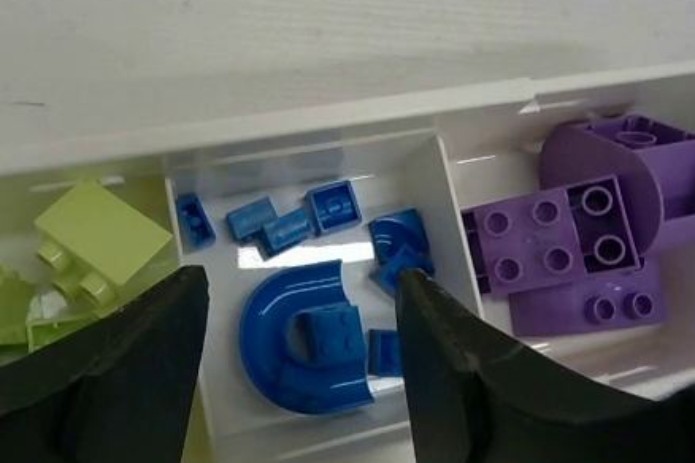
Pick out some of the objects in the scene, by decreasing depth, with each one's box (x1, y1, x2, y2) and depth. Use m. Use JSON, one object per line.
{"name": "purple toy brick", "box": [509, 258, 668, 338], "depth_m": 0.220}
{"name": "small blue toy brick", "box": [368, 208, 430, 265], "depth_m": 0.219}
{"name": "small blue toy brick", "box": [306, 181, 362, 235], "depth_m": 0.217}
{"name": "small blue toy brick", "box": [368, 330, 403, 376], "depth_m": 0.211}
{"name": "small blue toy brick", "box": [260, 208, 313, 257], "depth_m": 0.209}
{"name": "small blue toy brick", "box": [225, 197, 278, 244], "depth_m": 0.209}
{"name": "small blue toy brick", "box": [176, 193, 216, 249], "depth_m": 0.207}
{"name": "purple toy brick", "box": [462, 178, 639, 297], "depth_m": 0.202}
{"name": "small blue toy brick", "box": [300, 304, 367, 366], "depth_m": 0.197}
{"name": "blue U-shaped block", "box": [240, 260, 373, 414], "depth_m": 0.194}
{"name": "light green toy brick", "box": [35, 181, 173, 308], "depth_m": 0.156}

